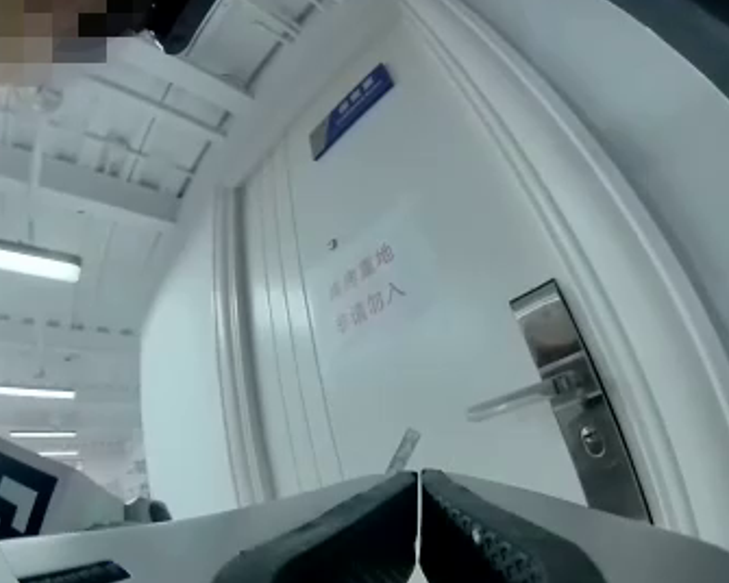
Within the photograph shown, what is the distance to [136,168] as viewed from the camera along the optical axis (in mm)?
1662

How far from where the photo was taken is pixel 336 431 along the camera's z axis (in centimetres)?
62.5

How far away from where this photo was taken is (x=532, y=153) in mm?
407

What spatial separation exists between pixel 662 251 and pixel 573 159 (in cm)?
16.2

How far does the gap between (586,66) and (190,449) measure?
1.526m

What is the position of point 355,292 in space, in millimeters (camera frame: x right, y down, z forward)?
(-18, 2, 660)

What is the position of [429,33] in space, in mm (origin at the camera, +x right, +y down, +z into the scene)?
(133, -595, 641)

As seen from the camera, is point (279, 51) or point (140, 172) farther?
point (140, 172)

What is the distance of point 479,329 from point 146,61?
1632 mm

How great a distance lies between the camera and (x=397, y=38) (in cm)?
76.7

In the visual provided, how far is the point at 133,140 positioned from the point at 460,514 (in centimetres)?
209.4

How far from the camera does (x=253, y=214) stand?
1092mm

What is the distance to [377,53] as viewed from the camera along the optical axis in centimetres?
80.8

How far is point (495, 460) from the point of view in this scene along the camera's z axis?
39.3cm

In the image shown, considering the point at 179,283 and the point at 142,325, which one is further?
the point at 142,325

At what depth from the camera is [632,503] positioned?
25.4cm

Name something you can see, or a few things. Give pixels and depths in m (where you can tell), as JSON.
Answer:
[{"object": "key", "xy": [403, 449]}, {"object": "lock plate", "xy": [564, 390], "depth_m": 0.346}]

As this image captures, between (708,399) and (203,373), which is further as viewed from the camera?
(203,373)
